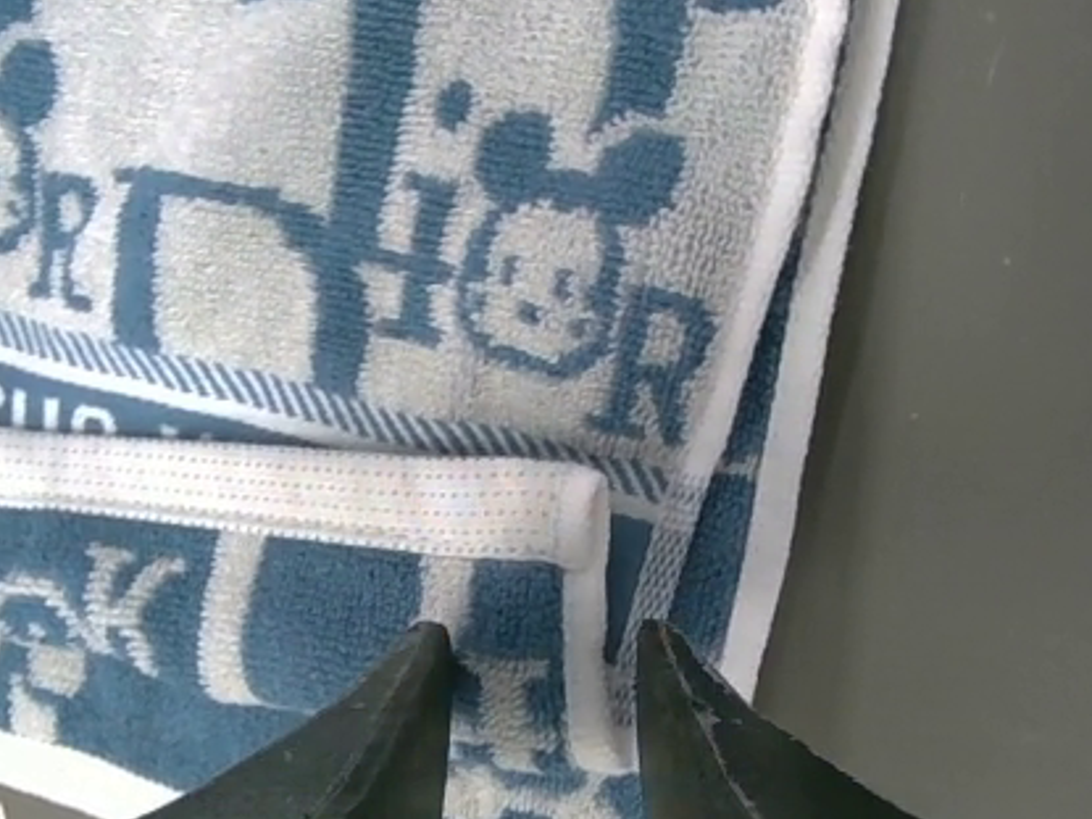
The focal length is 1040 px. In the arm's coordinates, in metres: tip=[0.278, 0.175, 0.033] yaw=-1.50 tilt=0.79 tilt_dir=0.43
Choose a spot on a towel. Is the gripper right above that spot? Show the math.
Towel: pixel (261, 267)
Where the gripper would land: (566, 627)
Error right in the image ≈ -0.055 m
Error up in the image ≈ 0.055 m
Image right, in the arm's axes = (cos(yaw), sin(yaw)) = (cos(-1.50), sin(-1.50)) = (0.071, -0.997)
Image up, in the arm's axes = (-sin(yaw), cos(yaw)) = (0.997, 0.071)
Move = error right × image right + error up × image up = -0.055 × (0.071, -0.997) + 0.055 × (0.997, 0.071) = (0.051, 0.059) m
Target = tip + move = (0.278, 0.175) + (0.051, 0.059) = (0.329, 0.234) m
Distance to move = √(0.051² + 0.059²) = 0.078 m
Lined up (within 0.02 m)? 0.078 ≥ 0.02, so no
